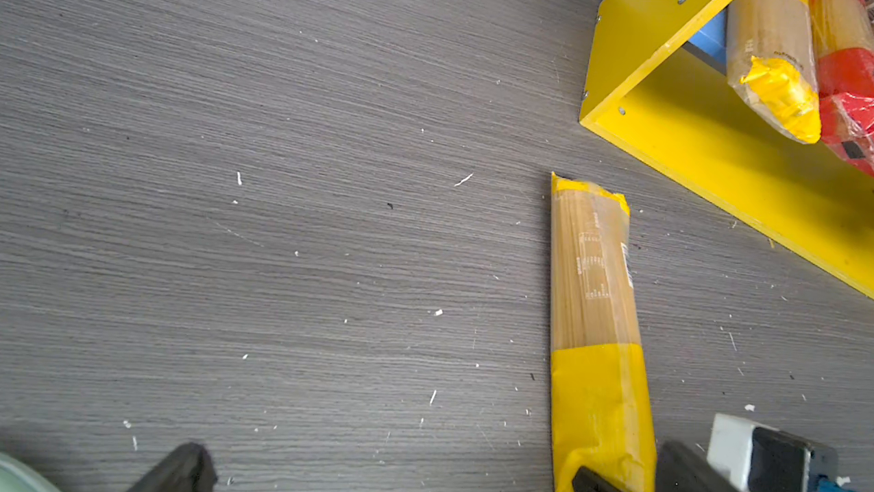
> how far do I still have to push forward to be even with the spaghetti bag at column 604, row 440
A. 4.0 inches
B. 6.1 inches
B.
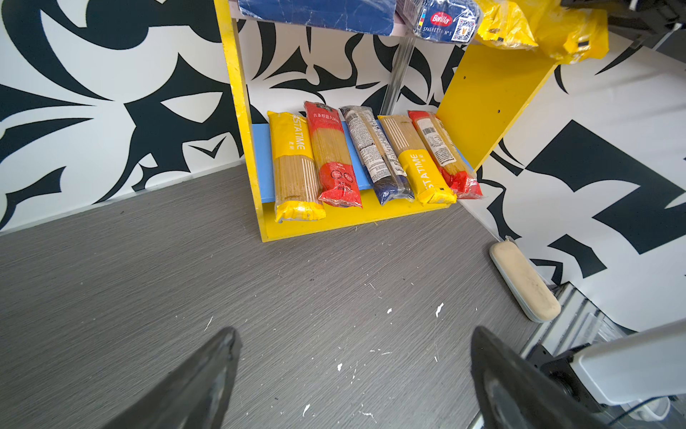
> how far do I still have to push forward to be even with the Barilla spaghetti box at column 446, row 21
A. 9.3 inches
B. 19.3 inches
A.
